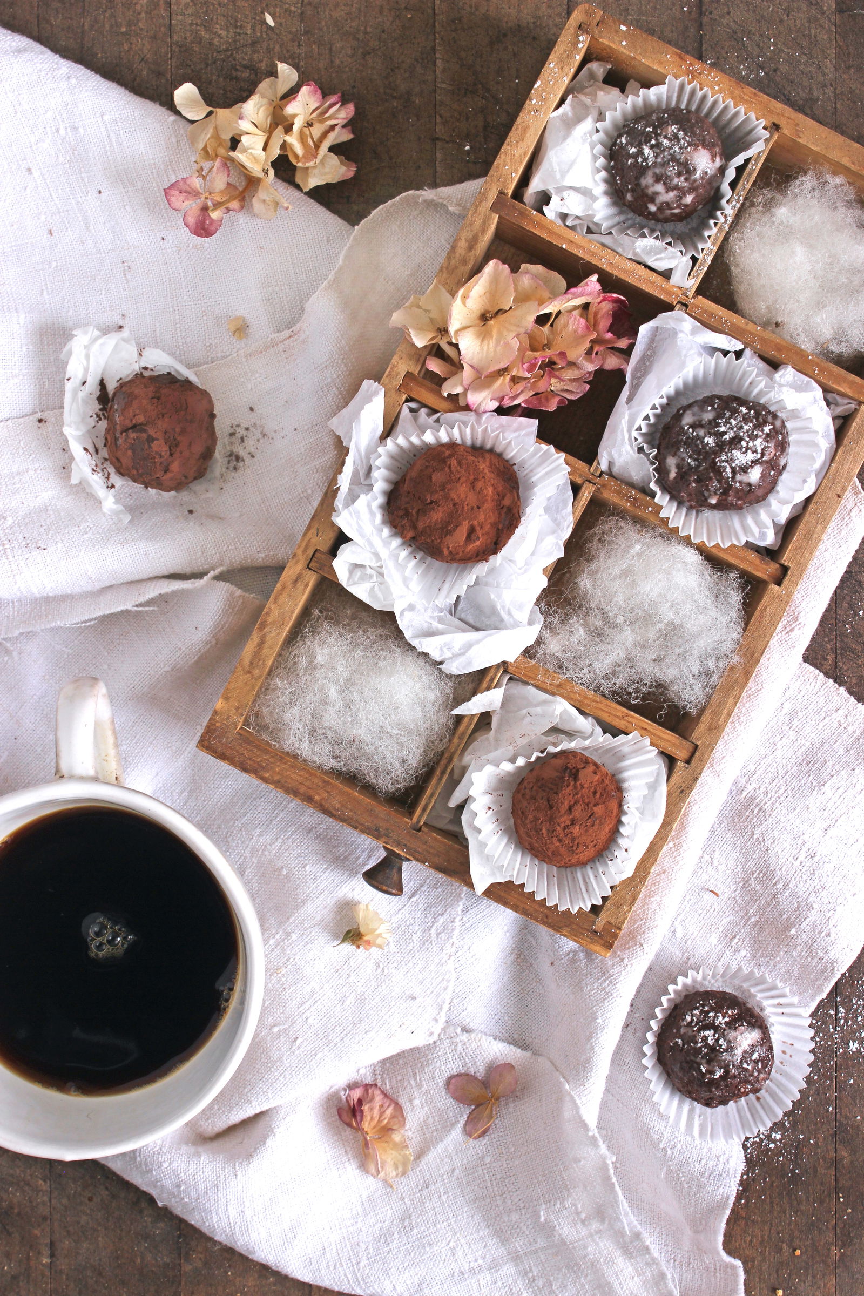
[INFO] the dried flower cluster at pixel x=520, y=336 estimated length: 61 mm.
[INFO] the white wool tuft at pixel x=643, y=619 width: 52 mm.
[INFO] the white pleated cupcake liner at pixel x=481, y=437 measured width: 50 mm.
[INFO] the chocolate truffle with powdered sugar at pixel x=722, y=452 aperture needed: 33 mm.
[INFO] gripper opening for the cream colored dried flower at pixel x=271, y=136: 44 mm.
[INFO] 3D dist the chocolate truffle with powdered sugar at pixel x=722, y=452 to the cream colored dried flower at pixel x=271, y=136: 153 mm.
